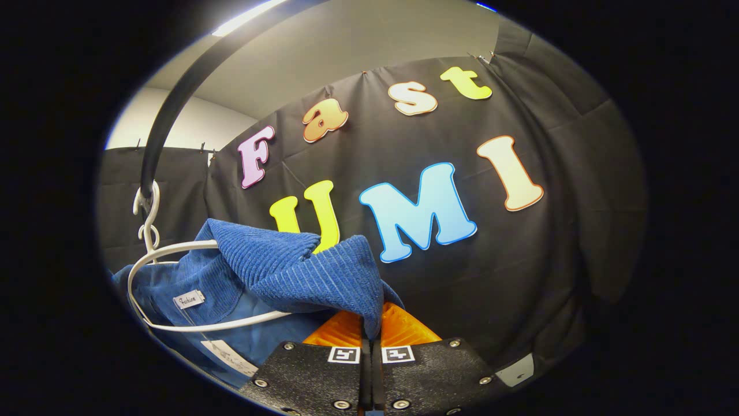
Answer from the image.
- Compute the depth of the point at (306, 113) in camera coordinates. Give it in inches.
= 28.5
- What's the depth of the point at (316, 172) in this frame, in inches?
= 27.2
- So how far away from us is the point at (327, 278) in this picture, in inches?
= 4.0
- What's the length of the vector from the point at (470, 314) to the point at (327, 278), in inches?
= 26.5
